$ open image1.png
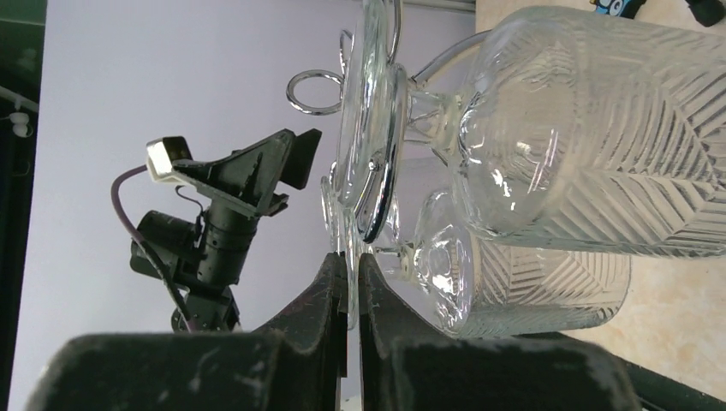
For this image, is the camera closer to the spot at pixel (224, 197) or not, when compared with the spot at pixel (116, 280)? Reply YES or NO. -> YES
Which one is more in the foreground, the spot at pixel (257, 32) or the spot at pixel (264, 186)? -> the spot at pixel (264, 186)
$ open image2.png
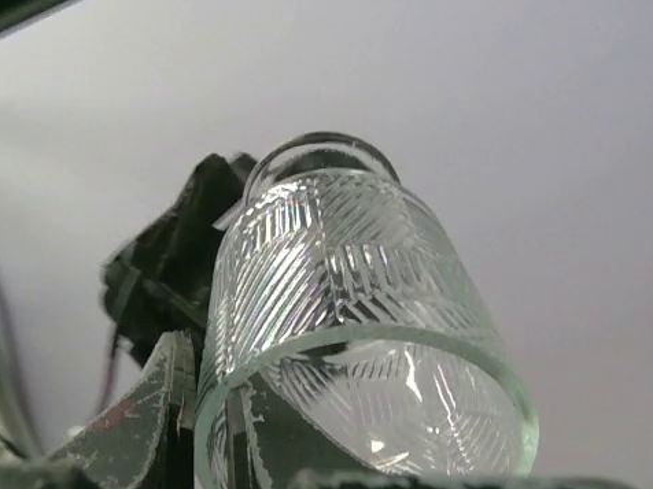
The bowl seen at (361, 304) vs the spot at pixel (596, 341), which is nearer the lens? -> the bowl seen at (361, 304)
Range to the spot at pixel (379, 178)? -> 16.0 centimetres
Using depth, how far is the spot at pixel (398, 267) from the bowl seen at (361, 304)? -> 1.5 centimetres
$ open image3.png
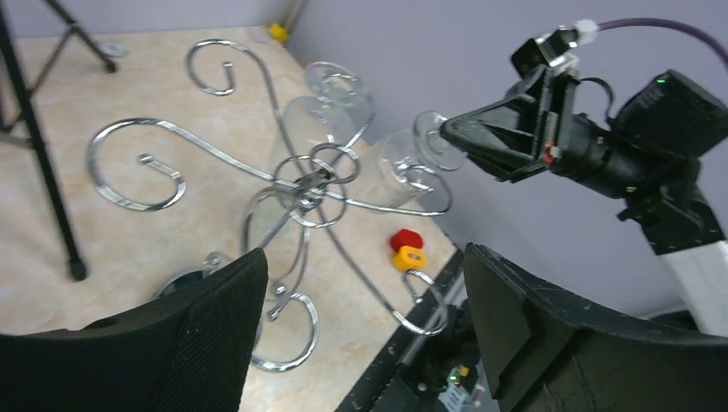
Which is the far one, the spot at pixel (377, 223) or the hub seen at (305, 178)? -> the spot at pixel (377, 223)
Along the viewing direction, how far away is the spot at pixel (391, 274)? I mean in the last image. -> 70.1 centimetres
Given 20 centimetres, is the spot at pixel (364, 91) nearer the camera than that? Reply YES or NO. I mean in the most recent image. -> NO
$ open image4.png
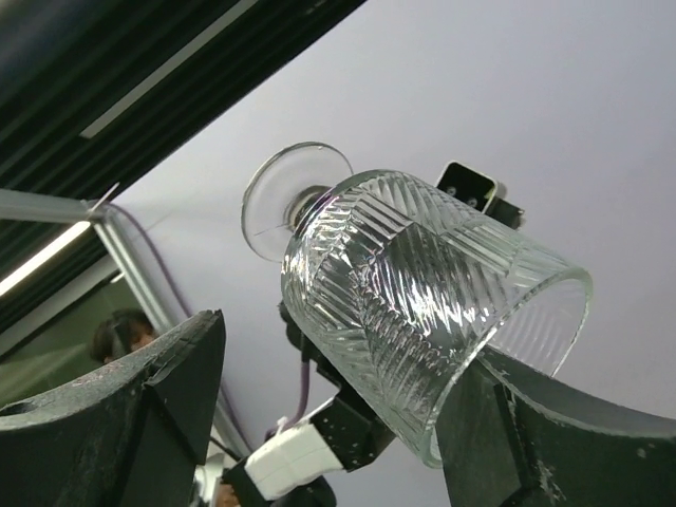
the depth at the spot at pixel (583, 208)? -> 70.3 centimetres
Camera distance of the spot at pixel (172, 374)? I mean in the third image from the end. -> 10.7 centimetres
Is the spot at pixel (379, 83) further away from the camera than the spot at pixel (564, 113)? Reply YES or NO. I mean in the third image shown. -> YES
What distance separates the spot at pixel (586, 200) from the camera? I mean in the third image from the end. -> 79.3 centimetres
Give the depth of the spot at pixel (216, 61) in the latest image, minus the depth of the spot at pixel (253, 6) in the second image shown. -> 159.8 centimetres
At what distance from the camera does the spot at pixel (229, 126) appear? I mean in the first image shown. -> 80.4 centimetres
